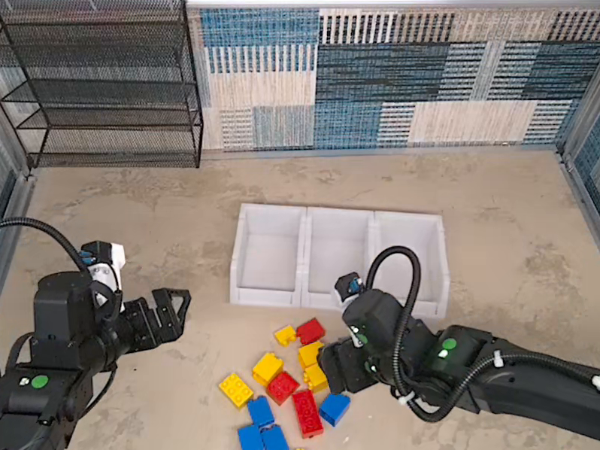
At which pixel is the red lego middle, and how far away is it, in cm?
(280, 387), 89.1 cm
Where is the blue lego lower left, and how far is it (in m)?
(252, 447), 0.824 m
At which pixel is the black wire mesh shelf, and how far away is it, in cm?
(77, 82), 111.3 cm
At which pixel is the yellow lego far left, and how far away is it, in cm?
(236, 390), 88.7 cm
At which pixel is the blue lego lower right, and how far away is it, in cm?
(273, 439), 85.0 cm
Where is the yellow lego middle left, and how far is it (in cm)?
(268, 366), 90.2 cm
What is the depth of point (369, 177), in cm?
119.3
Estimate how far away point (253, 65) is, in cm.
110.4
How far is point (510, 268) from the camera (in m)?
1.07
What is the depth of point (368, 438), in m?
0.86
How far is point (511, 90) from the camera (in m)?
1.16
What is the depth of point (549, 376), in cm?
52.9
